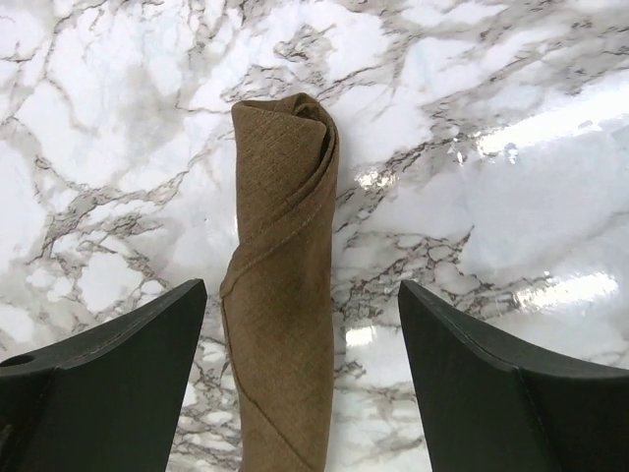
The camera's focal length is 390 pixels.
Would the gripper have to move left or right to meet the brown cloth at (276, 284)?
A) right
B) left
B
Camera-to-brown cloth range?
A) 15.4 in
B) 7.5 in
B
